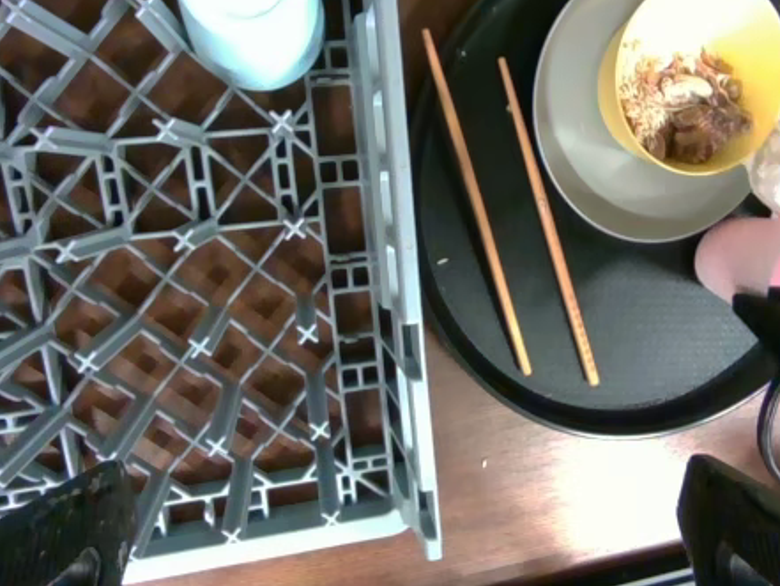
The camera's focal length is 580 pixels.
Shift the hand to face the bowl at (706, 11): how much over and up or down?
A) 7.5 inches left; 2.7 inches down
B) 7.5 inches right; 2.7 inches up
C) 7.5 inches left; 2.7 inches up
D) 7.5 inches right; 2.7 inches down
Answer: B
Side offset from my fingertips to the pink cup at (757, 252)?
A) 8.7 inches left
B) 8.7 inches right
Answer: B
Guess how far the pink cup at (757, 252) is from the lens.
A) 29.0 inches
B) 14.3 inches
C) 7.1 inches
D) 58.7 inches
Answer: B
